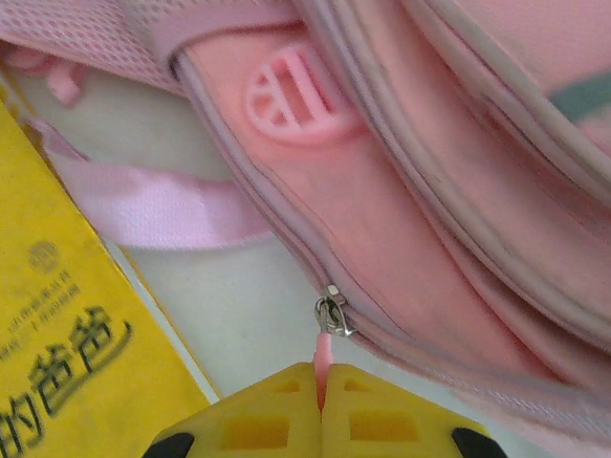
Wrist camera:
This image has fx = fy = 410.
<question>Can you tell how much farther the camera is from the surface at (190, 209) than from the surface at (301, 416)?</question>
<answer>about 6.6 centimetres</answer>
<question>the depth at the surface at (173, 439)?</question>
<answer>about 6.2 centimetres</answer>
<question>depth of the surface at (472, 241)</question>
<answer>about 10.8 centimetres</answer>
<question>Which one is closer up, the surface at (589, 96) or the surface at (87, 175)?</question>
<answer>the surface at (589, 96)</answer>
